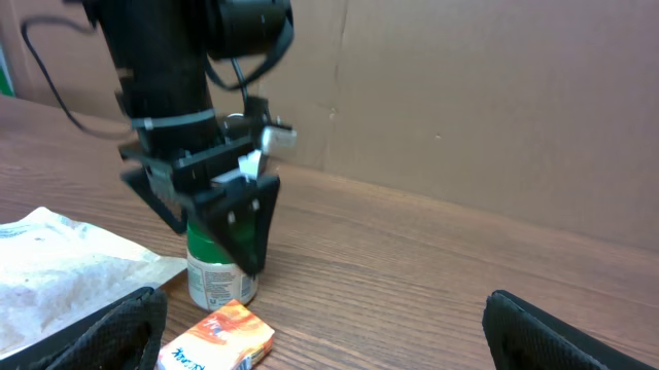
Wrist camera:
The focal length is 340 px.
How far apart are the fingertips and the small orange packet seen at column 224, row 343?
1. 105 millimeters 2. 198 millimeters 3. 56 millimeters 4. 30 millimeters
2
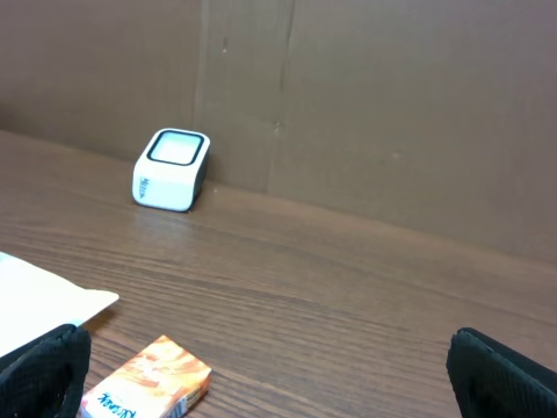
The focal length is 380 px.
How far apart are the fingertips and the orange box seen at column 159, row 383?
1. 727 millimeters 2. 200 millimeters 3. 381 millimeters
2
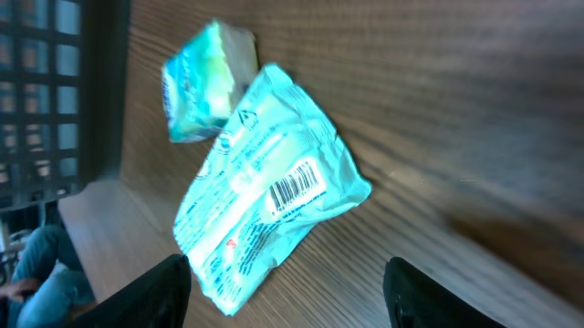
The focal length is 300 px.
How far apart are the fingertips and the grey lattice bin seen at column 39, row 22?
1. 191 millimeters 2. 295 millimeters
2
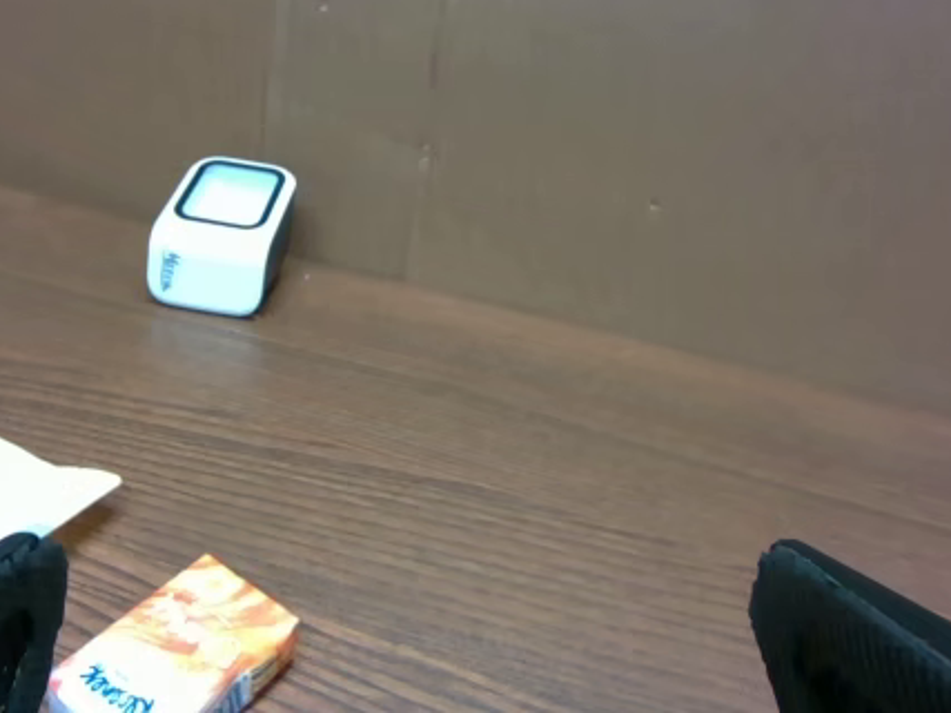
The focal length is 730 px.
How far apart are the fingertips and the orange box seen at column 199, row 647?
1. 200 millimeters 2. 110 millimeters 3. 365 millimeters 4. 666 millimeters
1
